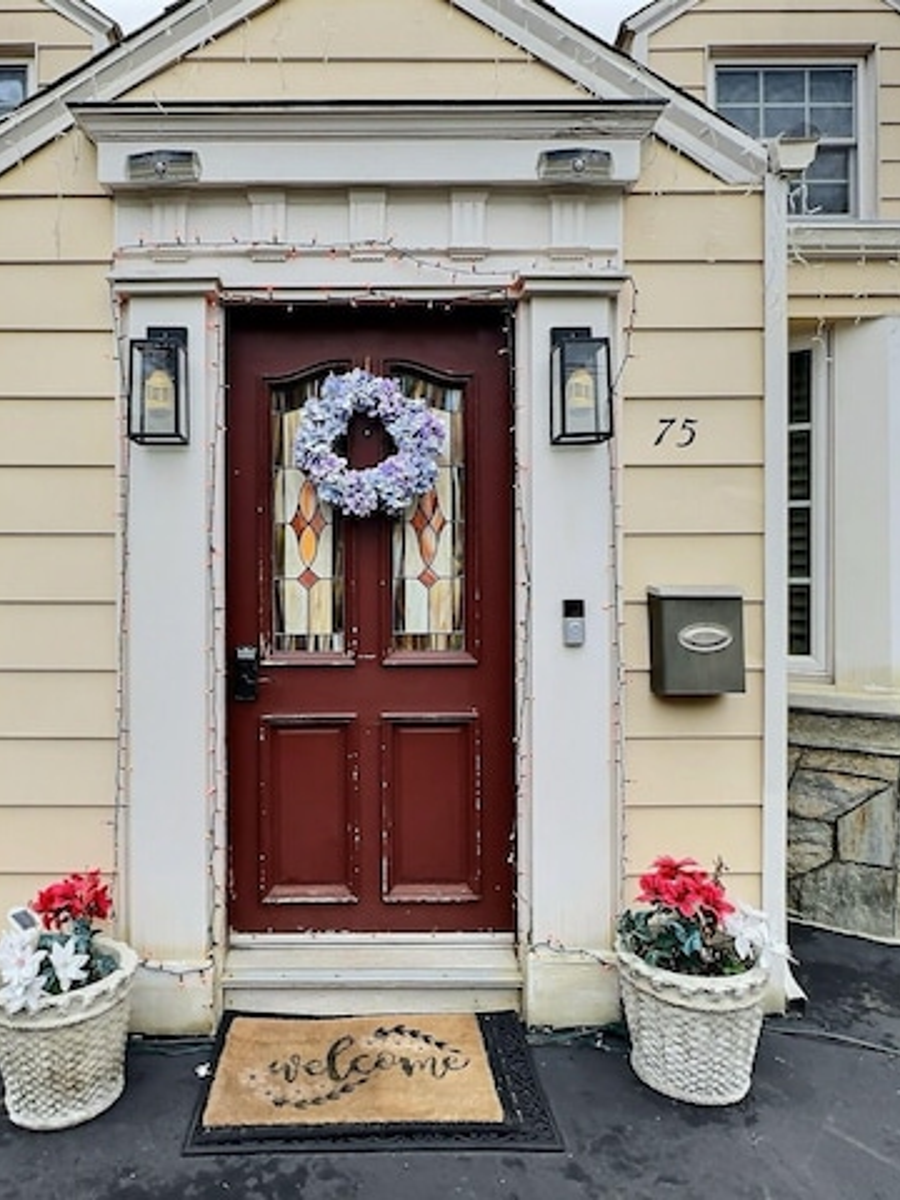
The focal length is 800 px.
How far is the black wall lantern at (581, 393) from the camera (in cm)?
242.0
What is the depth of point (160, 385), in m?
2.396
